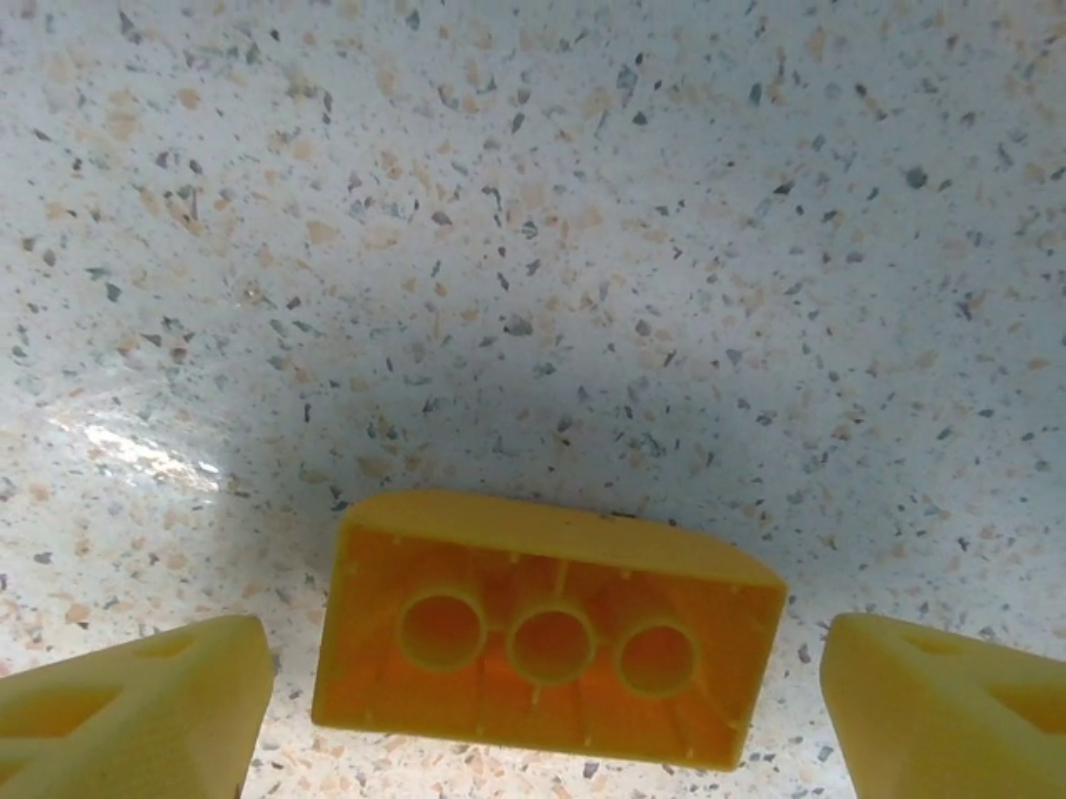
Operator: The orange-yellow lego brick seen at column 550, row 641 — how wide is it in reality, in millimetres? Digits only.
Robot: 36
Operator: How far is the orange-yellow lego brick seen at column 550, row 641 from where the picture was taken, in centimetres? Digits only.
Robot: 9.6
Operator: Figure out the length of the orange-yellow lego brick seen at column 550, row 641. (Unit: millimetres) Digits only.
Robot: 63
